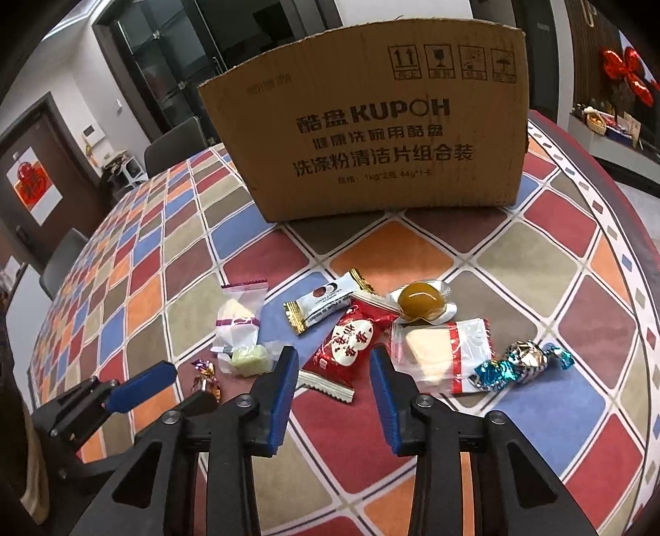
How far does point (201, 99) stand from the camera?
13.3 centimetres

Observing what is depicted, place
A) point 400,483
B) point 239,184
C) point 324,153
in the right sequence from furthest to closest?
1. point 239,184
2. point 324,153
3. point 400,483

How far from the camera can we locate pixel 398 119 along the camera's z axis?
135mm

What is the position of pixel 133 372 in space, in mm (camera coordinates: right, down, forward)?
(-199, 88, 182)

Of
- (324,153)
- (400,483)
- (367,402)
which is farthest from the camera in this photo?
(324,153)

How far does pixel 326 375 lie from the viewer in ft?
0.43

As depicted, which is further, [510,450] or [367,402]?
[367,402]

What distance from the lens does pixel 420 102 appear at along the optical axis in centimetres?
12.1

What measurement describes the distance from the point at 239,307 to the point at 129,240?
1.357ft

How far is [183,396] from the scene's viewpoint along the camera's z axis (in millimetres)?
154

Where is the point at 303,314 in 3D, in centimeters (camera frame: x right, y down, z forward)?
(-1.9, 2.0, 16.2)

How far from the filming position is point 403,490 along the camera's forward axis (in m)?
0.09

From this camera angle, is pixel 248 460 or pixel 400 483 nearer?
pixel 248 460

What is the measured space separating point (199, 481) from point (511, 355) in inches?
8.05

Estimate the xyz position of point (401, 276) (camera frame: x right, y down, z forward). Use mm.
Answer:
(45, -5, 166)

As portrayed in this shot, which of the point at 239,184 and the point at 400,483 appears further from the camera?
the point at 239,184

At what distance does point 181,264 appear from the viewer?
0.838ft

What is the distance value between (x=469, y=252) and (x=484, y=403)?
104 millimetres

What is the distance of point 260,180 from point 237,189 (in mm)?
162

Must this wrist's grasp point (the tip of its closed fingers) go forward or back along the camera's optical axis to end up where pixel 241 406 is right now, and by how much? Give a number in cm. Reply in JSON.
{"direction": "back", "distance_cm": 5.8}

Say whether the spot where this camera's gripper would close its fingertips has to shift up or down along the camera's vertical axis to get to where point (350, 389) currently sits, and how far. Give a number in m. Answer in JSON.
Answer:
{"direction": "down", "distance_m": 0.019}

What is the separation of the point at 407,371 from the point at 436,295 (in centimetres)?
4.6

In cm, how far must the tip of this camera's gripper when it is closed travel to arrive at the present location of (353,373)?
1.5

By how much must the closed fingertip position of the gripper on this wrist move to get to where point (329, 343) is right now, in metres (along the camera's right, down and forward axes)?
(-0.003, -0.005, 0.005)

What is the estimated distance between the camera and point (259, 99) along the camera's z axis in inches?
5.26

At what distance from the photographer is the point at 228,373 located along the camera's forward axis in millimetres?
151

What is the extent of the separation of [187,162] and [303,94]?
0.65 m
